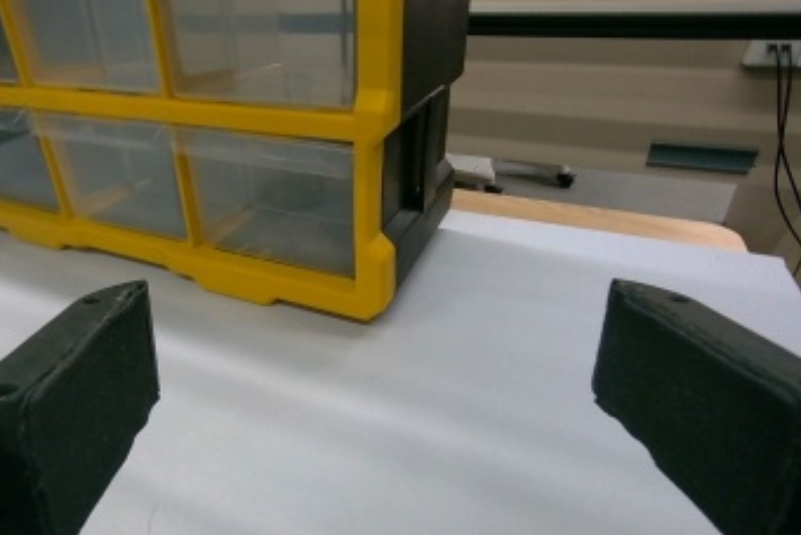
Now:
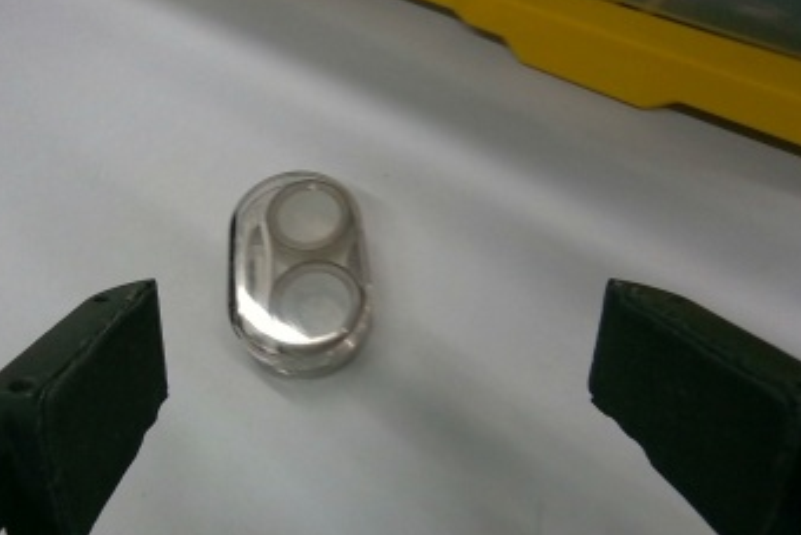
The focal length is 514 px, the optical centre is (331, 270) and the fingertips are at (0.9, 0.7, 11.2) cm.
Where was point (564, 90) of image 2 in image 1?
[226, 301]
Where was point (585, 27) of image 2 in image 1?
[225, 266]
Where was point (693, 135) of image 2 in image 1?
[289, 314]
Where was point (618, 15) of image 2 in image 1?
[246, 261]
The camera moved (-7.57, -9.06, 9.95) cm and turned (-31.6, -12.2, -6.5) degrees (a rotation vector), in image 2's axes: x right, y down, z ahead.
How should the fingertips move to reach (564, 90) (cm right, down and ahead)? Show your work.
Same point in image 1: (226, 301)
Lens distortion: small
Without the rotation = (226, 301) rotated by (31.6, 12.2, 6.5) degrees = (348, -10)
Disparity in x = 348 - 564 = -216 px
Pixels from centre = 348 - 331 = 17 px
Depth = (focal length · move right - pixels from centre · move ahead) / disparity = (514 · (-7.57) - 17 · 9.95) / (-216) = (-3890.98 - 169.15) / (-216) = -4060.13 / (-216) = 18.8 cm
Right of the camera = (x - centre x) · depth / focal length = (564 - 331) · 18.8 / 514 = 8.5 cm
Down from the camera = (y - centre y) · depth / focal length = (90 - 270) · 18.8 / 514 = -6.6 cm
From the fingertips = (right, down, depth) - fingertips = (8.5, -6.6, 18.8) - (0.9, 0.7, 11.2) = (7.6, -7.3, 7.6) cm
Between the fingers? no
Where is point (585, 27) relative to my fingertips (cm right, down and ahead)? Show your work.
Same point in image 1: (225, 266)
Lens distortion: small
Without the rotation = (225, 266) rotated by (31.6, 12.2, 6.5) degrees = (349, -57)
Disparity in x = 349 - 585 = -236 px
Pixels from centre = 349 - 331 = 18 px
Depth = (focal length · move right - pixels from centre · move ahead) / disparity = (514 · (-7.57) - 18 · 9.95) / (-236) = (-3890.98 - 179.1) / (-236) = -4070.08 / (-236) = 17.2 cm
Right of the camera = (x - centre x) · depth / focal length = (585 - 331) · 17.2 / 514 = 8.5 cm
Down from the camera = (y - centre y) · depth / focal length = (27 - 270) · 17.2 / 514 = -8.1 cm
From the fingertips = (right, down, depth) - fingertips = (8.5, -8.1, 17.2) - (0.9, 0.7, 11.2) = (7.6, -8.8, 6.0) cm
Between the fingers? no
